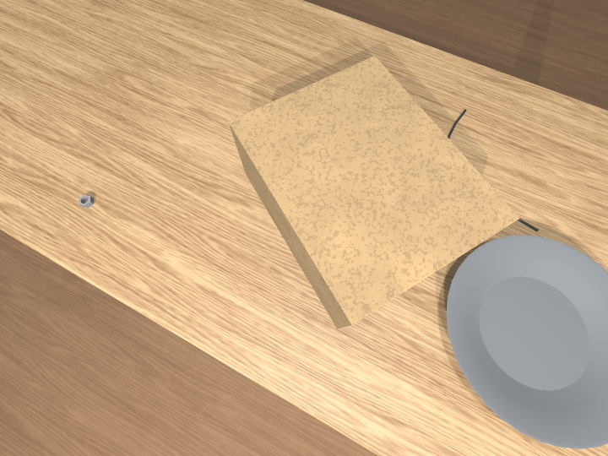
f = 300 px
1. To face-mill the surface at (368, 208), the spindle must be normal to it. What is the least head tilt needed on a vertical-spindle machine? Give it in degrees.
0°
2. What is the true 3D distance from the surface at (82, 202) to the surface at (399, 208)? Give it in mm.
357 millimetres
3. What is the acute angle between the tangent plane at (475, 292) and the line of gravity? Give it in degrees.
67°
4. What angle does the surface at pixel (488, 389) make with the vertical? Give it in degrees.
62°
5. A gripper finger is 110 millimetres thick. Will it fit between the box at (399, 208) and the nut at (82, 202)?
yep
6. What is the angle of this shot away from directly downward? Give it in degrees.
20°
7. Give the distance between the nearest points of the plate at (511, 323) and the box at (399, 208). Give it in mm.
6 millimetres
